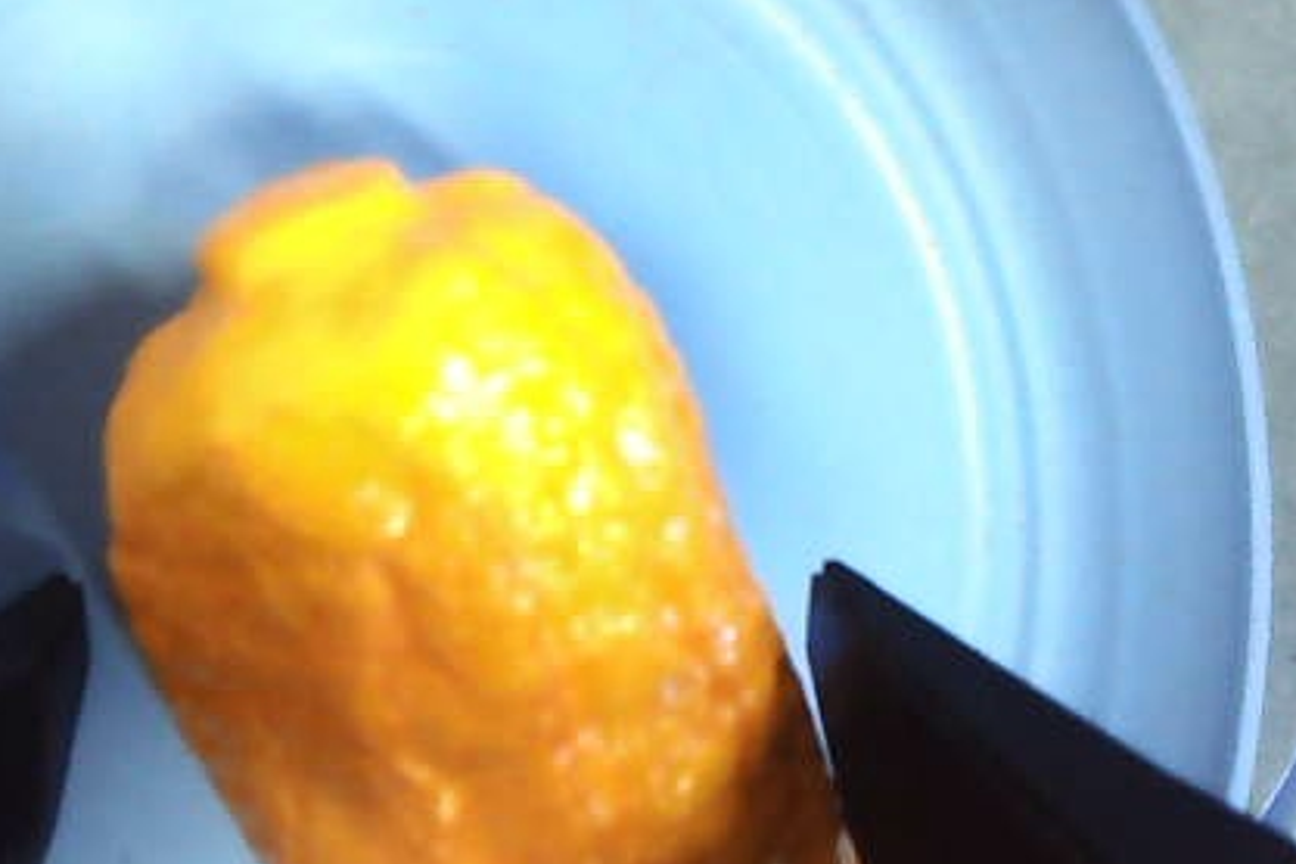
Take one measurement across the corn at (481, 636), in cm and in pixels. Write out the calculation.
Actual size ≈ 5.0 cm
Opposite edges: (191, 741), (738, 544)
Size in pixels = √((738 − 191)² + (741 − 544)²) = 581 px
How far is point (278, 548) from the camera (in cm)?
10.9
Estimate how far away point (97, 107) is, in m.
0.15
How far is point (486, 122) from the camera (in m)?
0.17
